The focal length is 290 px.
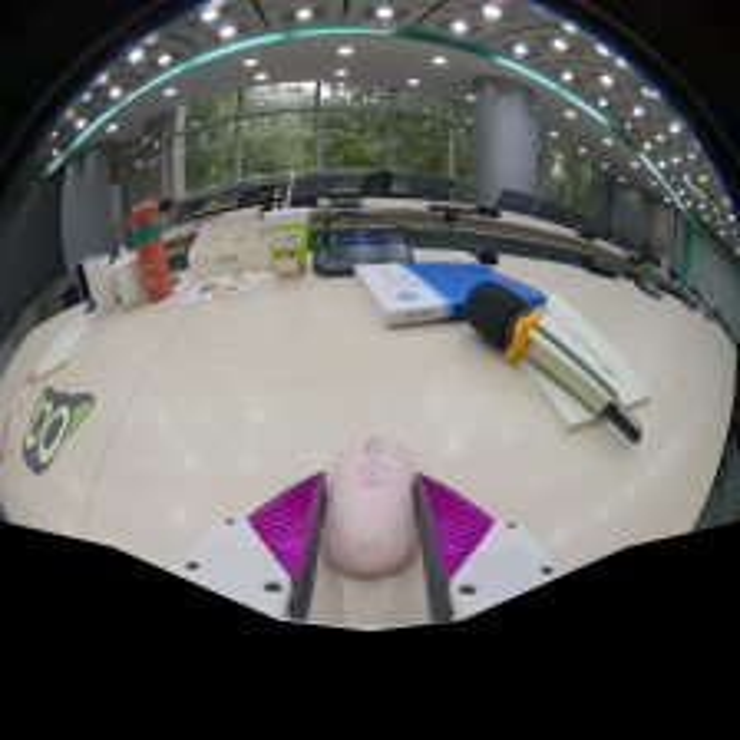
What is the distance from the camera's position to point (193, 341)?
0.347 m

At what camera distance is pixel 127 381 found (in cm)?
27.5

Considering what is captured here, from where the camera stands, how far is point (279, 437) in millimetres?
231

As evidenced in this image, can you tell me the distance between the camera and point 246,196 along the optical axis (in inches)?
81.90

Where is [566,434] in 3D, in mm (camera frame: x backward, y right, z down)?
(-231, 193, 64)

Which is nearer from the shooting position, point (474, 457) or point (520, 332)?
point (474, 457)

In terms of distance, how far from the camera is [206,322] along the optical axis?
1.284ft

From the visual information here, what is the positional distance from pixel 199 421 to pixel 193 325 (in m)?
0.220

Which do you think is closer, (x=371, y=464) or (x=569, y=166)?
(x=371, y=464)

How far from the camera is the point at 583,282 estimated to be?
26.15 inches

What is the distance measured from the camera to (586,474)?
19.2 cm

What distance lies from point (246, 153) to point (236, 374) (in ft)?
17.159

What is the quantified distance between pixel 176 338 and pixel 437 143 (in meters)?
5.828

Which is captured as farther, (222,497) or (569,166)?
(569,166)

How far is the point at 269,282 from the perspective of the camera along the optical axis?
511mm

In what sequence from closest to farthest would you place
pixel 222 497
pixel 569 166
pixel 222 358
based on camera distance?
1. pixel 222 497
2. pixel 222 358
3. pixel 569 166

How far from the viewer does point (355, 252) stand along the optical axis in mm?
538

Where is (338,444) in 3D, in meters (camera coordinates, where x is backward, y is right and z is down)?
(-0.228, -0.026, 0.061)

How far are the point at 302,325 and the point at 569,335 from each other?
1.294 ft

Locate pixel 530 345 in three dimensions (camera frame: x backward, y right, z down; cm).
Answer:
(-28.8, 17.9, -2.7)

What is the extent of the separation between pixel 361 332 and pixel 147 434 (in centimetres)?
28.3

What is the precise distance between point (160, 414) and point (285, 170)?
5.177 m

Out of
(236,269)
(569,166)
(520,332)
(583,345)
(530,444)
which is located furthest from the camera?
(569,166)
